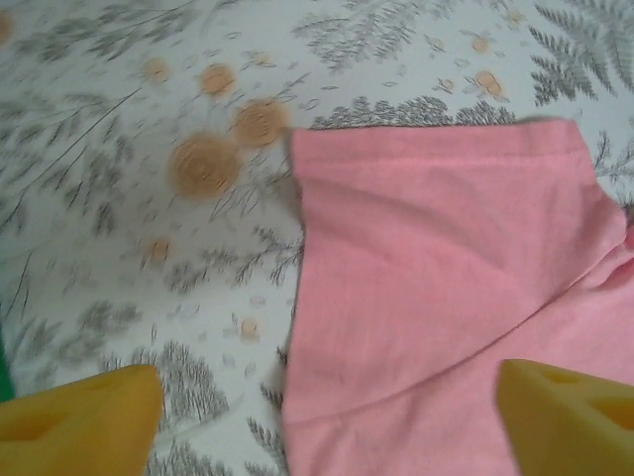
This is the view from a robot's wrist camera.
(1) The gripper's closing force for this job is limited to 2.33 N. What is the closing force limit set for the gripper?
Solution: 2.33 N
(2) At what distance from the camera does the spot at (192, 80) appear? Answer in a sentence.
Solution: It's roughly 230 millimeters from the lens.
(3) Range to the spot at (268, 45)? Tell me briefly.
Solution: 236 millimeters, roughly.
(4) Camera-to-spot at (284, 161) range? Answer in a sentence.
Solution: That's 222 millimeters.
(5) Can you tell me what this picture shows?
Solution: A piece of pink fabric lies partly folded on a white surface printed with grey leaves and orange dots, with two yellow-orange gripper fingers at the bottom corners.
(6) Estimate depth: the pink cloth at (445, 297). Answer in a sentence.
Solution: The depth is 211 millimeters.
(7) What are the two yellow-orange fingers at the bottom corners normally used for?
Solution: Gripping and holding objects
